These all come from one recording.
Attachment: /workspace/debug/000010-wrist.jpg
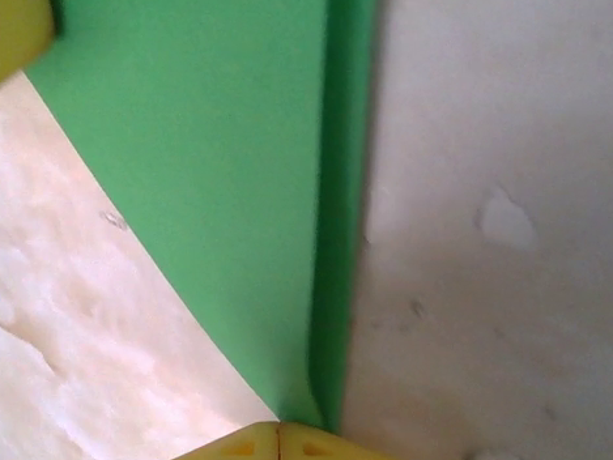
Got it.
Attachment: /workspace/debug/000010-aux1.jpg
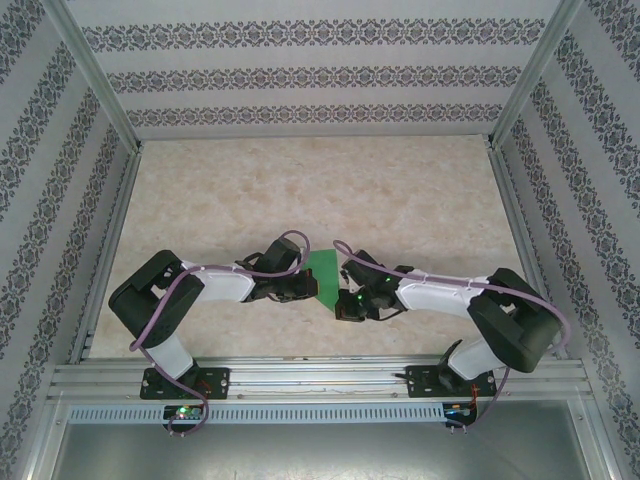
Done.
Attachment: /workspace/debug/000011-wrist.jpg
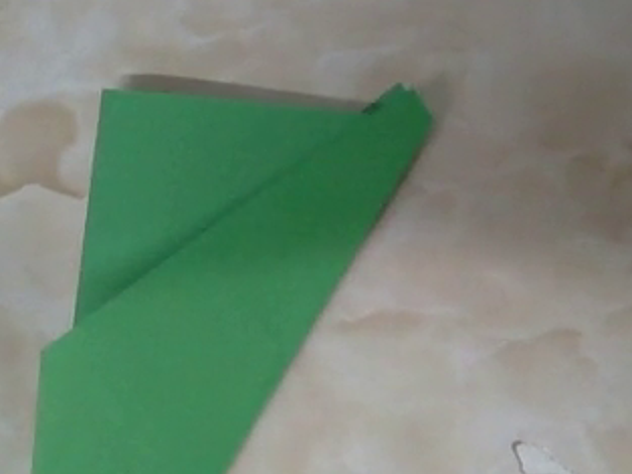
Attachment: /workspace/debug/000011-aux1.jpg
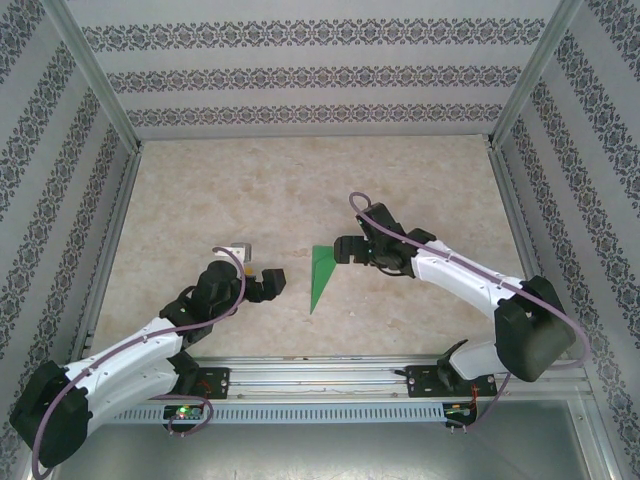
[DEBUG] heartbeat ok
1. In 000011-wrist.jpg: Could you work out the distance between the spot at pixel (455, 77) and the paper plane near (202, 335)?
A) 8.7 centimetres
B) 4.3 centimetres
A
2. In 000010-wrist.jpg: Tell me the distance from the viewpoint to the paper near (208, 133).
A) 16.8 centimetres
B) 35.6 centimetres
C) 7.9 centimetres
C
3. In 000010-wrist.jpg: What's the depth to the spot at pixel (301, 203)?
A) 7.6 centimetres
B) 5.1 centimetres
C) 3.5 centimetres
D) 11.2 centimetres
A
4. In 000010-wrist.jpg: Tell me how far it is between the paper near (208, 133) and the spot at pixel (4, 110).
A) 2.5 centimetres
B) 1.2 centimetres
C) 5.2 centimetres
C
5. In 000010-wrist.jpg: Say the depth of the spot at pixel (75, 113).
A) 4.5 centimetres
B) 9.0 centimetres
B
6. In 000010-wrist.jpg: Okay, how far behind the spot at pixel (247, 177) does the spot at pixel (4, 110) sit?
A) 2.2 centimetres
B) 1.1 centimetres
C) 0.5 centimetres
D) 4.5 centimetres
A
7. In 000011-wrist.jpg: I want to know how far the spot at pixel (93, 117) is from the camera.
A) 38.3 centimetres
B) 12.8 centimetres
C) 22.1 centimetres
C
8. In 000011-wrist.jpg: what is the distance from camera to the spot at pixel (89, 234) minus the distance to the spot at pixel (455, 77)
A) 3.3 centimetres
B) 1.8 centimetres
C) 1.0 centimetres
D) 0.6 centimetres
A
